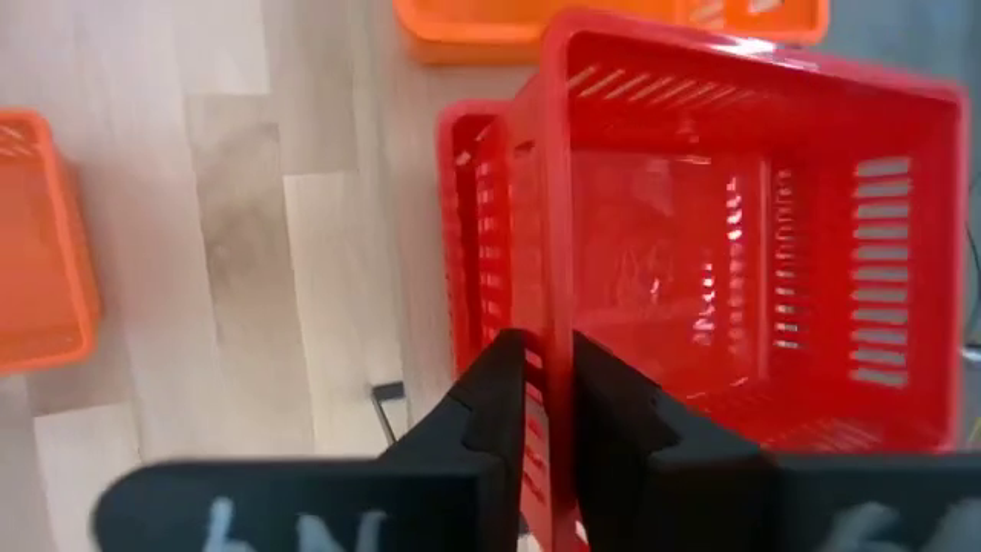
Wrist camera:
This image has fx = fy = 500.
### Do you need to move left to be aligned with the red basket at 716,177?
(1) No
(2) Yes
1

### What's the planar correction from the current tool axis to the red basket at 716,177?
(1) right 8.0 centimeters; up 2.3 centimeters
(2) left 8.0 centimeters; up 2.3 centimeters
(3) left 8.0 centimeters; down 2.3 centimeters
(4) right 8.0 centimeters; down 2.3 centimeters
1

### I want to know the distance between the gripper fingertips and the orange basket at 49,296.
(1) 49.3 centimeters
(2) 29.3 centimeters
2

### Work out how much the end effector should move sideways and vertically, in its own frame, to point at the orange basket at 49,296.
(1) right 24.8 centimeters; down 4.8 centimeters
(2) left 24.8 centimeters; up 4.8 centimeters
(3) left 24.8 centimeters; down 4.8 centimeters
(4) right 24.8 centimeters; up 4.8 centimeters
3

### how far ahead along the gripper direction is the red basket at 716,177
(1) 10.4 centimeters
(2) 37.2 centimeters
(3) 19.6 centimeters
1

